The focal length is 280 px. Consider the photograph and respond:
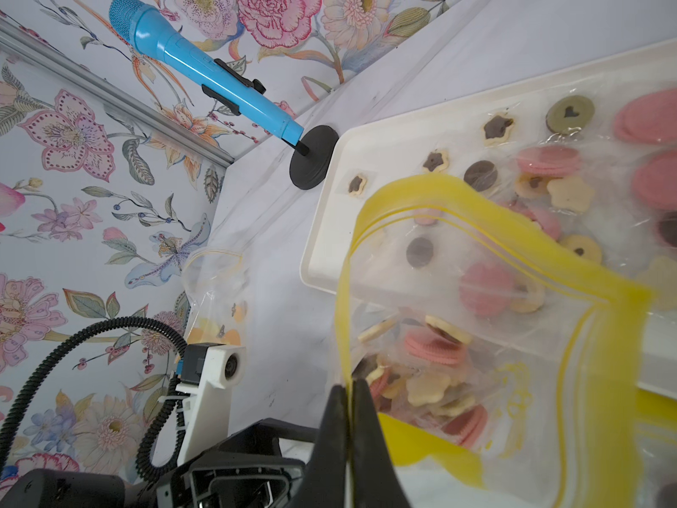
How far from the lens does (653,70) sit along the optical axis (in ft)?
0.655

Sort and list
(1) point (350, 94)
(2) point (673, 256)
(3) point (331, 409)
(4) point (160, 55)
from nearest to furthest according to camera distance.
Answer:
1. (3) point (331, 409)
2. (2) point (673, 256)
3. (4) point (160, 55)
4. (1) point (350, 94)

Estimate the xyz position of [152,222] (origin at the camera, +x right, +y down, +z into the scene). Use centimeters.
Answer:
(-44.4, -7.1, 68.7)

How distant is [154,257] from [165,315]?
130 millimetres

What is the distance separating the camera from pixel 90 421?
1.876 feet

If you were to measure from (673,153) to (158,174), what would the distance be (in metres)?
0.855

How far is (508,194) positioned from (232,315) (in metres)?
0.471

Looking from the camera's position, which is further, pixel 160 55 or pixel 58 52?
pixel 58 52

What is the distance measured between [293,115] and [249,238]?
0.920ft

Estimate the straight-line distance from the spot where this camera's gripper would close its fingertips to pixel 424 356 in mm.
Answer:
142

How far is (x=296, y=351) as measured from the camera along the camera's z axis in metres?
0.392

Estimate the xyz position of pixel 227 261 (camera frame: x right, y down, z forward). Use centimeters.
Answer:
(-23.4, 1.4, 60.4)

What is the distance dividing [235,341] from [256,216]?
0.230 m

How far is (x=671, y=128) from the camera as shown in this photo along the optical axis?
0.182m

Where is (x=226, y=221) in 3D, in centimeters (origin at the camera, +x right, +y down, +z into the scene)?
(-26.6, -7.5, 68.1)

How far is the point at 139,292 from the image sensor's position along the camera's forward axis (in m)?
0.654

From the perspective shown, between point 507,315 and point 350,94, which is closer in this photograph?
point 507,315

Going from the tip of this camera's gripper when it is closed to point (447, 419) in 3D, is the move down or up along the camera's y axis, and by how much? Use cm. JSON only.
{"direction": "down", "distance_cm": 5.9}

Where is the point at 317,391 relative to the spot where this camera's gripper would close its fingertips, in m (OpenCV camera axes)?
(-0.027, 0.106, 0.252)

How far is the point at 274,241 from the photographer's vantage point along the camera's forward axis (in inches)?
20.08

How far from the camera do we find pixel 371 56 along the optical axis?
1.617ft

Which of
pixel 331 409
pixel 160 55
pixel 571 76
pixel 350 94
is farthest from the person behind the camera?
pixel 350 94

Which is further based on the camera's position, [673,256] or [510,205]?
[510,205]

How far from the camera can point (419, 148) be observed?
1.114 ft

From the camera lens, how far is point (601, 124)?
0.211 metres

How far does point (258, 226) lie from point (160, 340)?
365 mm

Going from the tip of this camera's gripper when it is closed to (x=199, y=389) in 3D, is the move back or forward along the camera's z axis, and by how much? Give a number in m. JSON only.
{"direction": "forward", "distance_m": 0.135}
